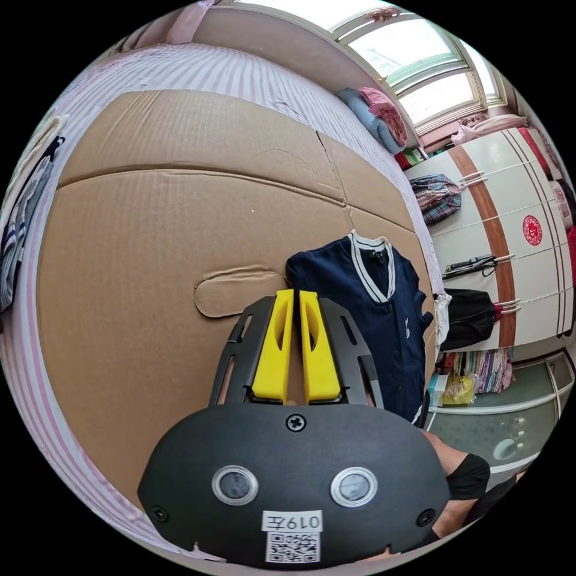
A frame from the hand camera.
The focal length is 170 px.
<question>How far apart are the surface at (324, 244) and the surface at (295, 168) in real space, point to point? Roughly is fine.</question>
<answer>19 centimeters</answer>
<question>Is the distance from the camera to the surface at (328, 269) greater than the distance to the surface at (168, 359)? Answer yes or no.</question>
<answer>Yes</answer>
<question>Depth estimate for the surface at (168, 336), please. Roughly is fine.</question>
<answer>It's roughly 16 centimeters from the lens.</answer>
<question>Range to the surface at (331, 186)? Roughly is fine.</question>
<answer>Somewhere near 40 centimeters.</answer>
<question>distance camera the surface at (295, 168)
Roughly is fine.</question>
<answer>33 centimeters or so.</answer>
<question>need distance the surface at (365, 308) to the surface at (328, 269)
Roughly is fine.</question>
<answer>I get 14 centimeters.</answer>
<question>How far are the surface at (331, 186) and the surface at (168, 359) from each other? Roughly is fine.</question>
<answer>Looks like 51 centimeters.</answer>
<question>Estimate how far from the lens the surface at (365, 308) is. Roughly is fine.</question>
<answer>I'd say 37 centimeters.</answer>
